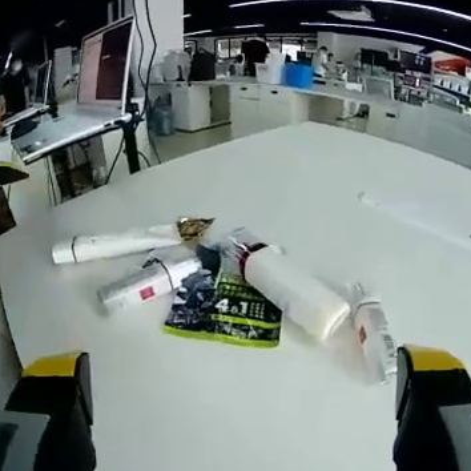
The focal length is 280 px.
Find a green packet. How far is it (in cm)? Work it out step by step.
Position in the image: (216, 309)
Edge pixels: (174, 299), (281, 314)
Size in pixels = √((281 − 174)² + (314 − 299)²) = 108 px
Real size ≈ 11.5 cm
Distance from the camera = focal length × real size ÷ size in pixels = 280 × 11.5 ÷ 108 = 29.8 cm
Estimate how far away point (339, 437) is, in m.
0.17
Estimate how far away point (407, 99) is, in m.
3.83
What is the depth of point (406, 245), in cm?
37.8
